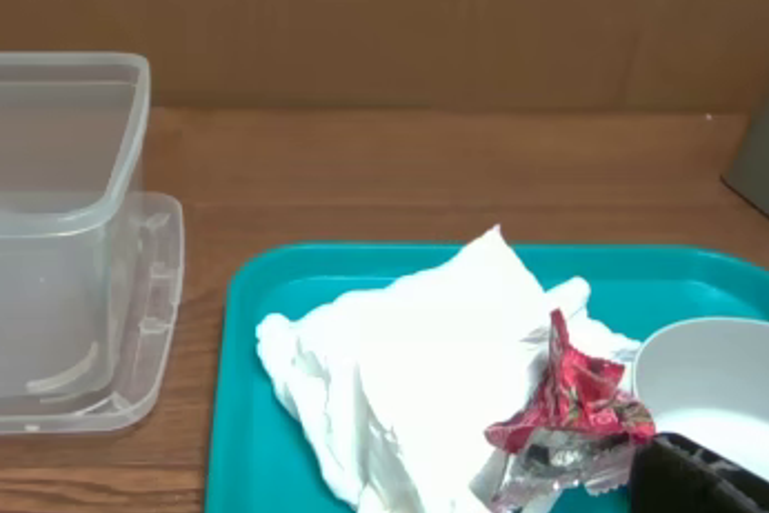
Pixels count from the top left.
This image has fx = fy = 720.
Q1. 36 centimeters forward along the gripper axis — would that still leave it short of the white napkin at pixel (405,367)? Answer yes or no.
A1. No.

Q2. With respect to the gripper, is the white napkin located on the left or on the right?
A2. right

